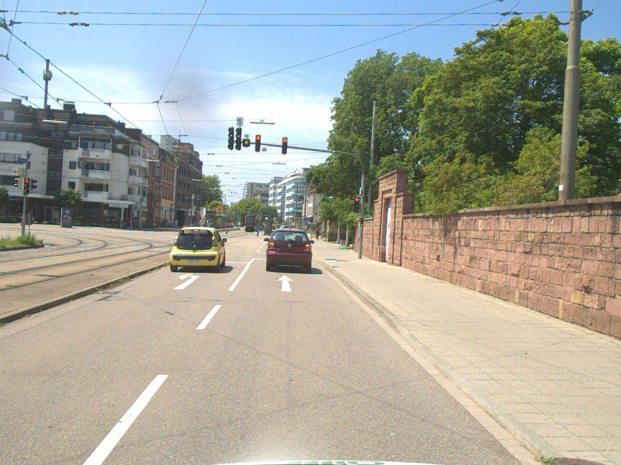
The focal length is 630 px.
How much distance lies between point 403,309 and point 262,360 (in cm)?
432

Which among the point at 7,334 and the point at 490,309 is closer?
the point at 7,334

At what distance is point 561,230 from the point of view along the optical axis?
36.0 ft

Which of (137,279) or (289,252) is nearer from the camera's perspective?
(137,279)

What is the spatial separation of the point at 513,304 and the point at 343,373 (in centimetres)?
672

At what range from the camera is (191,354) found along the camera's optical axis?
7.49 meters

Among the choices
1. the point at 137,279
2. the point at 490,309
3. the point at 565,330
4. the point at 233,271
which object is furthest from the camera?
the point at 233,271

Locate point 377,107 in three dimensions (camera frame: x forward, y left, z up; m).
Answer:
(41.43, -4.40, 7.87)

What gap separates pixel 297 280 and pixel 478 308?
25.4ft

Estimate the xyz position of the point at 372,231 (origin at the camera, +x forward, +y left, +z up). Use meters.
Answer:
(33.30, -3.30, 0.08)

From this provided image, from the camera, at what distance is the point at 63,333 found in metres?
8.90

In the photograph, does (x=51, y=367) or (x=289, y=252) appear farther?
(x=289, y=252)

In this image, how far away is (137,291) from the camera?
14.6 meters

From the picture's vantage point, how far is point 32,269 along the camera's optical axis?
17.8m

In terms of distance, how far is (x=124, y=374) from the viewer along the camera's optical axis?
21.5 feet

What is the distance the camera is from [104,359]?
7157 millimetres

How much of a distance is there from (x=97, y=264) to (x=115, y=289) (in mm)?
6570

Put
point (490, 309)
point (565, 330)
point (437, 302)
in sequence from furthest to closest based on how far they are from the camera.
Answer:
point (437, 302)
point (490, 309)
point (565, 330)

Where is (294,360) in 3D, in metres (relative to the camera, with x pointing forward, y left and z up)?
(7.37, 0.19, -1.43)

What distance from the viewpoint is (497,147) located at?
31196 mm

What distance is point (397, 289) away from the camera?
15.0 meters

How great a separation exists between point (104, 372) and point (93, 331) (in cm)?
269

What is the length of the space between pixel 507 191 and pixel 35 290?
1121 centimetres
